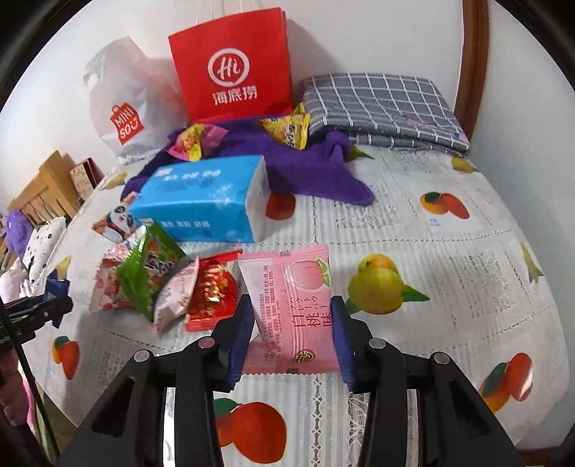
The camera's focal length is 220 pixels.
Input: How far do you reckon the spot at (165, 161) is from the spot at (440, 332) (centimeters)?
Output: 48.4 cm
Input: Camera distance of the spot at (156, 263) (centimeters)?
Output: 17.4 cm
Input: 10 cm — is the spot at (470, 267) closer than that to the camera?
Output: No
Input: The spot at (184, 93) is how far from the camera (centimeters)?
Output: 34.9 cm
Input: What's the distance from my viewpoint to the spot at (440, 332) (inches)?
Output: 5.8 in
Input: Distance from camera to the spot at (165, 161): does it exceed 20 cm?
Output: Yes
